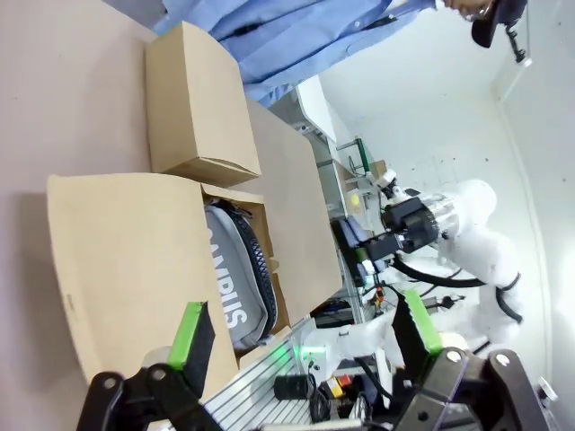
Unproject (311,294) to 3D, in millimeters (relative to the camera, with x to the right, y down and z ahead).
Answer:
(67, 207, 888)

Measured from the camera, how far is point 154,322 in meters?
0.279

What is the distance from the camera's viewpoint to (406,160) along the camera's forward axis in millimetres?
3222

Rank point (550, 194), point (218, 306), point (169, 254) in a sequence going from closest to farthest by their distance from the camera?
point (169, 254) → point (218, 306) → point (550, 194)

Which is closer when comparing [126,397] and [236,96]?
[126,397]

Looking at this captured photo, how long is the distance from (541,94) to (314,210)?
267.2cm

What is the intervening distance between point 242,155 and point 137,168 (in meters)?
0.166

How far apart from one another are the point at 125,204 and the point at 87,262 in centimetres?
7.3

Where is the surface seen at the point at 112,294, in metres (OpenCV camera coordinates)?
(-0.152, 0.064, 0.252)

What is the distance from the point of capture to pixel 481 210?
55.4 centimetres

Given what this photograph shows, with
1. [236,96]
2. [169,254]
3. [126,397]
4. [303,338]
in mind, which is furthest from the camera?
[303,338]

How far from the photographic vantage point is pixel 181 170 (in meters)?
0.439

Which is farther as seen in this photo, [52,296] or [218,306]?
[218,306]

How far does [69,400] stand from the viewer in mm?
236

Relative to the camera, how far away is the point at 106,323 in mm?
236

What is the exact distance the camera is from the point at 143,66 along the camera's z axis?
0.449 m

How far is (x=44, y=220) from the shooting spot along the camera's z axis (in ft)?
0.872

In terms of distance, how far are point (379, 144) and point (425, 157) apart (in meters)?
0.514

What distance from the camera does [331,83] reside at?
8.746 feet

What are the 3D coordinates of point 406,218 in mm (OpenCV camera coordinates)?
(203, -3, 532)

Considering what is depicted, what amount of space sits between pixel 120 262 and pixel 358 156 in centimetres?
251.3

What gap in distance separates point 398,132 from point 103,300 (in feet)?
11.300

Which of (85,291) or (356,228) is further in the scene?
(356,228)
